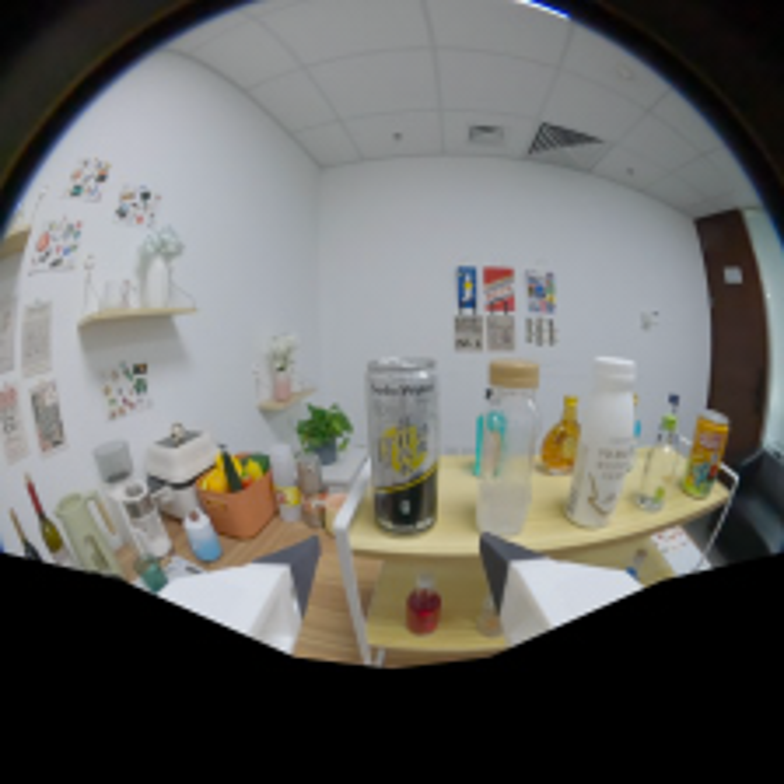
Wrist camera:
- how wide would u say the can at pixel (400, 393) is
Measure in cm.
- Something like 5.0 centimeters.
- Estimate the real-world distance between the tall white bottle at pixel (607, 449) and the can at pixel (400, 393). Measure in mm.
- Straight line: 171 millimeters.
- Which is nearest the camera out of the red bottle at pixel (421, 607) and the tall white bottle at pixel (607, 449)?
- The tall white bottle, I think.
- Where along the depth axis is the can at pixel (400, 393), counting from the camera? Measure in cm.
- About 20.8 centimeters from the camera.
